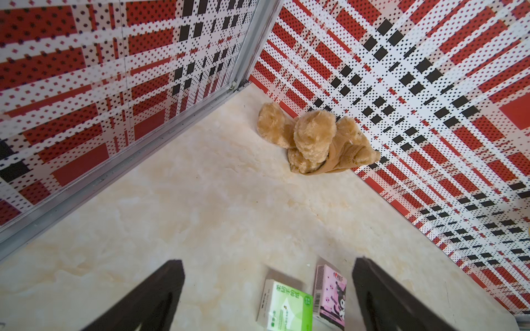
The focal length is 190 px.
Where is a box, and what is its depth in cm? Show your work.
Location: (286, 305)
Opposite edges: (260, 303), (311, 311)
Size in the image = sqrt((311 - 260)**2 + (311 - 303)**2) = 52 px
Physical size ~ 7.8 cm
Distance from the camera = focal length * physical size / size in the image = 190 * 7.8 / 52 = 28.5 cm
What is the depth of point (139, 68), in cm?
24.7
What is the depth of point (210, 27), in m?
0.321
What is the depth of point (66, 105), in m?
0.197
